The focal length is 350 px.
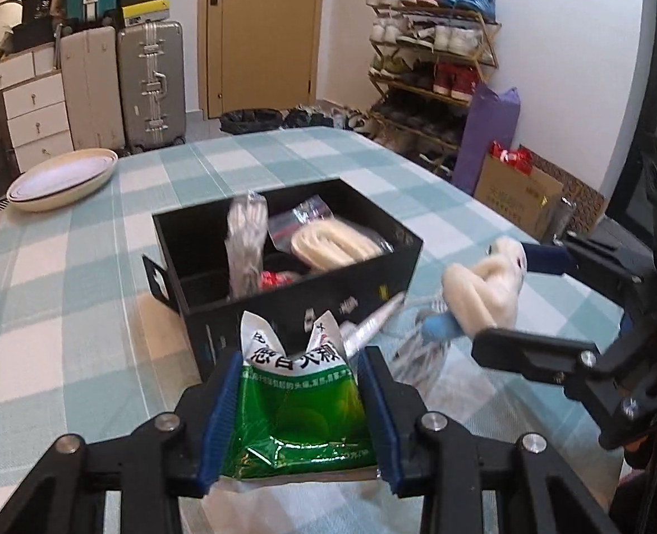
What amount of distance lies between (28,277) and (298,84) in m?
2.598

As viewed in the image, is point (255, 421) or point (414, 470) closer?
point (414, 470)

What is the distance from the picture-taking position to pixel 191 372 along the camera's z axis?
22.2 centimetres

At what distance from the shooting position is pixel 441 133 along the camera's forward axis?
1486mm

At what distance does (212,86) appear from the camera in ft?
6.773

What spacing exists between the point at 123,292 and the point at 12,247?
0.698ft

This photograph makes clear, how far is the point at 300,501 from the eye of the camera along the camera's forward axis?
0.163m

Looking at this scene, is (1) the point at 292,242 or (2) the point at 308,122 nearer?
(1) the point at 292,242

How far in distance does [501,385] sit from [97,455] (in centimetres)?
27.1

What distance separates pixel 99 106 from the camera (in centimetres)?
133.0

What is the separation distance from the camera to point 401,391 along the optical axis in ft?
0.310

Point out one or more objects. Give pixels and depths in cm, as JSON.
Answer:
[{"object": "checked tablecloth", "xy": [41, 321], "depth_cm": 22.6}]

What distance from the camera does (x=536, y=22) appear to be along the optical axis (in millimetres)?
1021

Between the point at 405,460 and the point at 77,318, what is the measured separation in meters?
0.290

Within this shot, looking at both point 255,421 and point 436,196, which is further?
point 436,196

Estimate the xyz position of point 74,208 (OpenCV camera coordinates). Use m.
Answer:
(-0.345, -0.081, 0.374)

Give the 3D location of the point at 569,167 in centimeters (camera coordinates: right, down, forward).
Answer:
(106.4, -42.7, 119.3)

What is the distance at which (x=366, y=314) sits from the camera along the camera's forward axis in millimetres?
266
